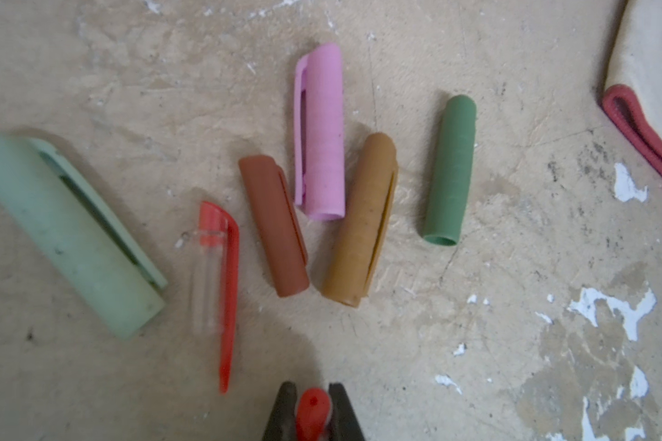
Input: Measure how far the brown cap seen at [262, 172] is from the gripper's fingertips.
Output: Around 0.068m.
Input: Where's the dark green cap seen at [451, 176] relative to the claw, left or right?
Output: Right.
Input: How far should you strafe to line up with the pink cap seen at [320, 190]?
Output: 0.004m right.
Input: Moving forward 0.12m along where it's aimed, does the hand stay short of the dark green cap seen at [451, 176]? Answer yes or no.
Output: No.
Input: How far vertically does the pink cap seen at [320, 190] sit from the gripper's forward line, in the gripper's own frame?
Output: 0.054m up.
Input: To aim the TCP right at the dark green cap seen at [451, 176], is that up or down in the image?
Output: Up.
